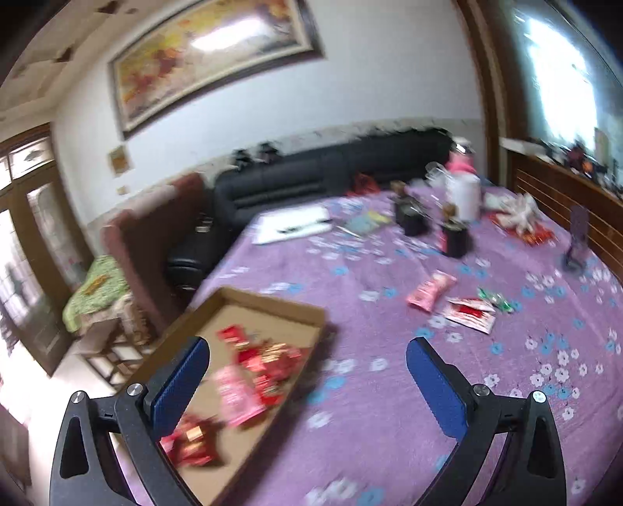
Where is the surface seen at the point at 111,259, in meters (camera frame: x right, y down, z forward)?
(-2.025, -0.092, 1.858)

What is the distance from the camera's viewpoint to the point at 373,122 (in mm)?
1441

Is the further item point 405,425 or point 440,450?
point 405,425

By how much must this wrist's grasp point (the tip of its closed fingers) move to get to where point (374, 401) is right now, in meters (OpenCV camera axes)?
(0.071, 0.107, 0.088)

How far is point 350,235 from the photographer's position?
1.767 ft

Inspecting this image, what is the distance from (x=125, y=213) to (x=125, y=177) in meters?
1.28

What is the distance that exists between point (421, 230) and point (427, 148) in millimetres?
1247

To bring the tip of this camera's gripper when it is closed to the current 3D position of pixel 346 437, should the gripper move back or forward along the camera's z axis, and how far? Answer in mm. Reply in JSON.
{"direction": "forward", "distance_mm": 61}

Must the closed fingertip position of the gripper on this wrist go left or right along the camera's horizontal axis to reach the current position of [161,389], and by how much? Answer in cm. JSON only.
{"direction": "left", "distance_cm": 5.2}

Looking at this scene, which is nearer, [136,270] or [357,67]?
[136,270]

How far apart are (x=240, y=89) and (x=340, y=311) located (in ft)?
5.93

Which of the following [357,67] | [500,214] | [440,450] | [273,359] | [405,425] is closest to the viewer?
[440,450]

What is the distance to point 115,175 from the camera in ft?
5.71

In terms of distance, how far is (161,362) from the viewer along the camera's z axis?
28.7 cm

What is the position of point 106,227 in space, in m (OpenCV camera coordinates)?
(-1.061, -0.215, 0.911)

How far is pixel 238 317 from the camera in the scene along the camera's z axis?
0.37 meters

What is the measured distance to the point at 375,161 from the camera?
4.546 feet

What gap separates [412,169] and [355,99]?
2.124 feet

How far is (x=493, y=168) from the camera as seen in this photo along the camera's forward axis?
121.4 centimetres

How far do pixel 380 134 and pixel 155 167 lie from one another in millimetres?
1905

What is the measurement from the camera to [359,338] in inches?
11.72

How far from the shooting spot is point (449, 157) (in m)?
1.30

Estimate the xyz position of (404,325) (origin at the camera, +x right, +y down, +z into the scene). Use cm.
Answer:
(12.9, 7.7, 29.6)

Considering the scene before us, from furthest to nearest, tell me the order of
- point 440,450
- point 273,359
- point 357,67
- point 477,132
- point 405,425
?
1. point 477,132
2. point 357,67
3. point 273,359
4. point 405,425
5. point 440,450

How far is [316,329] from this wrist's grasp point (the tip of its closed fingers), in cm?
20.0

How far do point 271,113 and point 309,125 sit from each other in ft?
0.98

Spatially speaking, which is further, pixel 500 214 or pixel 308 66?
pixel 308 66
